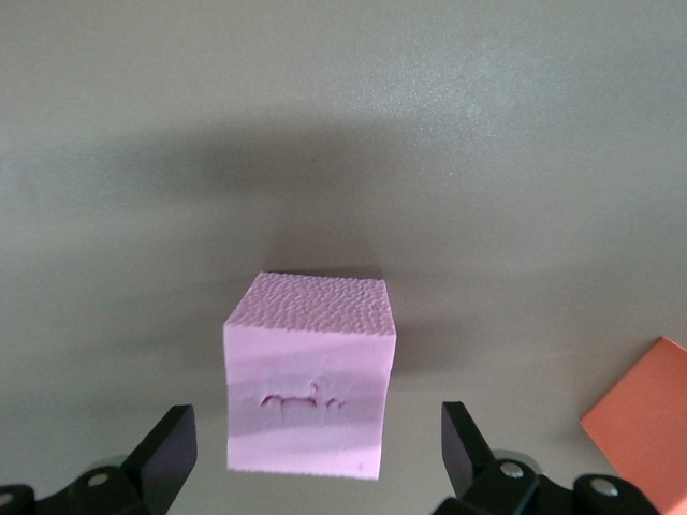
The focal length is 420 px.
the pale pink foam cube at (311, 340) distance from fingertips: 3.7cm
